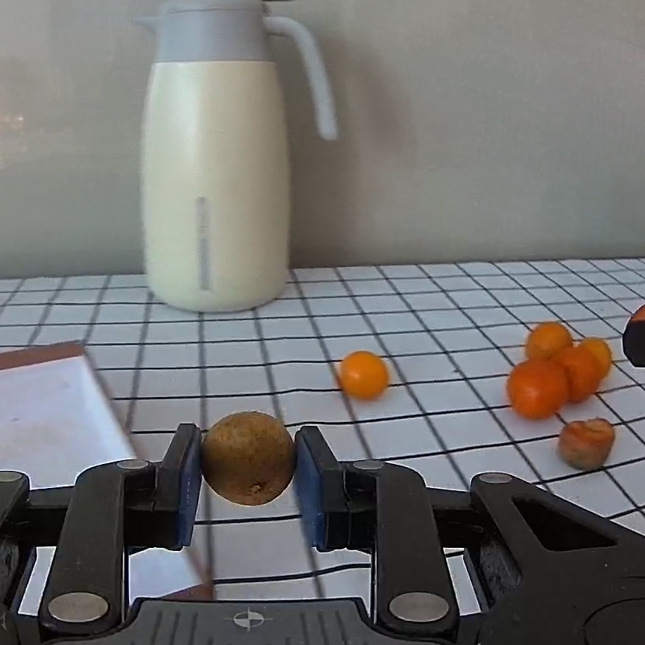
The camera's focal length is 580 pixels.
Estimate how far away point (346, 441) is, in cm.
34.1
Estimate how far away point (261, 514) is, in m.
0.284
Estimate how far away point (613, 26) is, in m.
0.570
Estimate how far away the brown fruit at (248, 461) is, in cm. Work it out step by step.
Physical size ≈ 2.2 cm
Edges: (248, 411), (248, 506)
Size in the image = 506 - 411 = 95 px
Distance = focal length · physical size / size in the image = 580 · 2.2 / 95 = 13.4 cm
